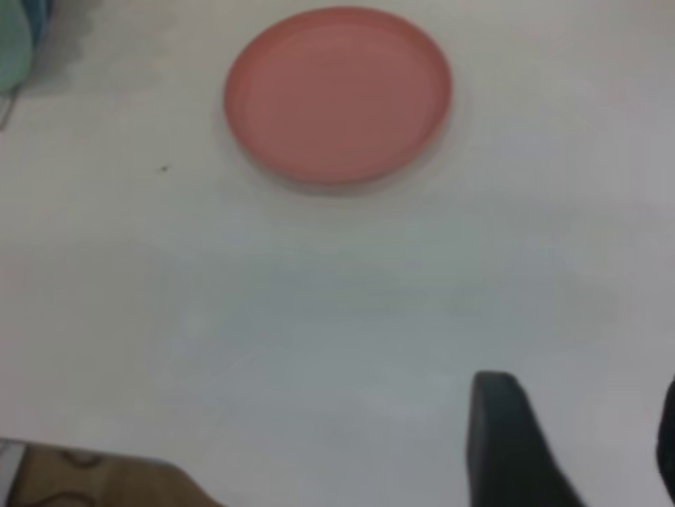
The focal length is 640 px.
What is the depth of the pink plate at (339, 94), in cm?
57.2
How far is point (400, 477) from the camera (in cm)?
42.8
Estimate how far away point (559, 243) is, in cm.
49.5
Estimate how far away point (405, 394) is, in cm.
45.3
